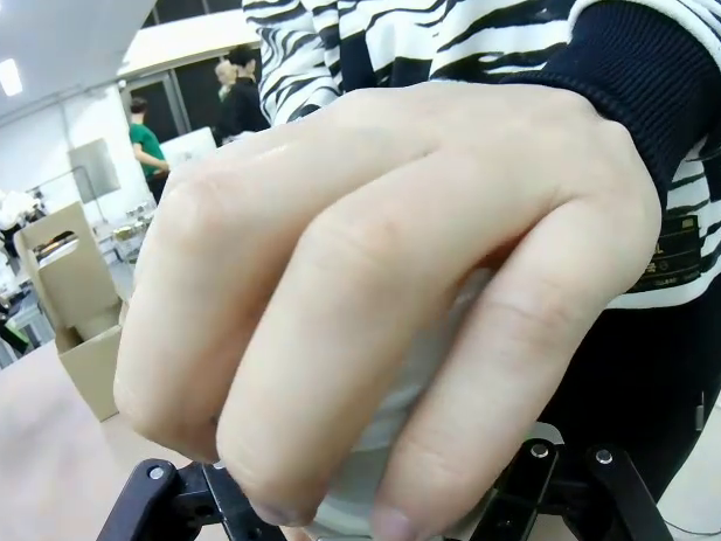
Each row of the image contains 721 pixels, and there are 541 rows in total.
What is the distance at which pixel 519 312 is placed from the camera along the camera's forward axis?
0.065 metres

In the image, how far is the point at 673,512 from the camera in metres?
0.782

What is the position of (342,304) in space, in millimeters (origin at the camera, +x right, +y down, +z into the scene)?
(-3, 5, 63)

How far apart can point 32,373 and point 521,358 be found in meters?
0.784

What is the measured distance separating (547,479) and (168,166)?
4441 mm

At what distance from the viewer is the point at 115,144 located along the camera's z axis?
5.330m

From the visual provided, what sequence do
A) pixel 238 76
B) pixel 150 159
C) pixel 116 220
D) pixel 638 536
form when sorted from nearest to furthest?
pixel 638 536 < pixel 238 76 < pixel 150 159 < pixel 116 220

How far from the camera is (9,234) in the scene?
1569 mm

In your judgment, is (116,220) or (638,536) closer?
(638,536)

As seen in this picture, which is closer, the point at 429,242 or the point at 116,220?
the point at 429,242

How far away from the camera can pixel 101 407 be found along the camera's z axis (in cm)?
39.3

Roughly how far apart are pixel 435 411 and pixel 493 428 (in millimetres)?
10

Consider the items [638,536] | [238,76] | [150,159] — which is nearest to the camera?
[638,536]

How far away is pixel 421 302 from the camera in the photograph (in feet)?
0.214

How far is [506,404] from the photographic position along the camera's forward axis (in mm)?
64

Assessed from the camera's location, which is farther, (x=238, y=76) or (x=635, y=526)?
(x=238, y=76)

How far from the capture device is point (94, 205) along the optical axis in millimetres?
5238

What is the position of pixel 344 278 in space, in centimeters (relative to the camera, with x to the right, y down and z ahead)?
(-0.2, 0.1, 6.2)

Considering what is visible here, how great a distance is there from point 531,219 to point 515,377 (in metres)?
0.028

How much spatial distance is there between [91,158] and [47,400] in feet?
19.853

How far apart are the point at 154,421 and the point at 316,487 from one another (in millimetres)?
33

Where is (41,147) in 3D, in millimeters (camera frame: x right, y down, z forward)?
(-4436, -1753, 4587)

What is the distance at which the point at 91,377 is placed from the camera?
14.99 inches
